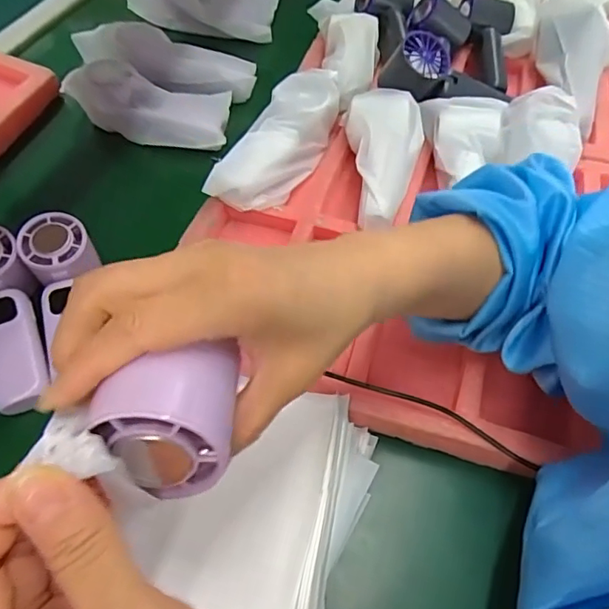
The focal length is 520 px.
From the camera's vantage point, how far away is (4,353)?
1.290 ft

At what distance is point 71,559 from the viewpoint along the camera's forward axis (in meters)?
0.146

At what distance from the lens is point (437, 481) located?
39.2 cm

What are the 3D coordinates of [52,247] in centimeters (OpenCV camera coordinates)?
(-19.9, -4.5, 41.4)

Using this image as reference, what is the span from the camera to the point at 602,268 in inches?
10.69

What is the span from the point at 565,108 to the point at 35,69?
1.828 ft

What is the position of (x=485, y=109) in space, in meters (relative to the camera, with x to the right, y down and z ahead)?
(0.173, -0.187, 0.501)

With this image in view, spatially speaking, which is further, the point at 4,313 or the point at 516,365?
the point at 4,313

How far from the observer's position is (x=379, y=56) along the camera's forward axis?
1.950 feet

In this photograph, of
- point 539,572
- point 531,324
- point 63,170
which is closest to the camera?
point 539,572

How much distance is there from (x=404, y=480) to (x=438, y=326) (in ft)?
0.409

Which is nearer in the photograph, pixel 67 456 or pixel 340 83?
pixel 67 456

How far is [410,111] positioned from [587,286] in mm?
285

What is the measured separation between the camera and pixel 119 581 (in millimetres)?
143

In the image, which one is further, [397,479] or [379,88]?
[379,88]

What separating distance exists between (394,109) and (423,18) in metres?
0.171

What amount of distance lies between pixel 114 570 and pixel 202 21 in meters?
0.685

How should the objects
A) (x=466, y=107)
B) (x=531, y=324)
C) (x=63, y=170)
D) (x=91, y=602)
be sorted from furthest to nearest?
(x=63, y=170)
(x=466, y=107)
(x=531, y=324)
(x=91, y=602)

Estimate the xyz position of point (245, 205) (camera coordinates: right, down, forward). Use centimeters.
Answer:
(-5.3, -8.8, 47.0)

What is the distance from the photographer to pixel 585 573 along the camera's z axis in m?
0.225

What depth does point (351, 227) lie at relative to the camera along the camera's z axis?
18.60 inches

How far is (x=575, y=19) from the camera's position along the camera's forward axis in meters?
0.552
